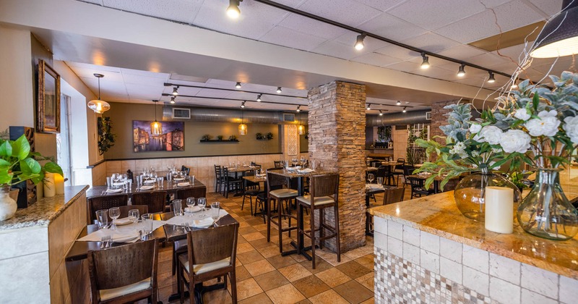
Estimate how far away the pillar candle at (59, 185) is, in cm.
214.8
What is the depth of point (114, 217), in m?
2.351
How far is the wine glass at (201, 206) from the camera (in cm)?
292.6
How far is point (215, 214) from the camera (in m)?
2.799
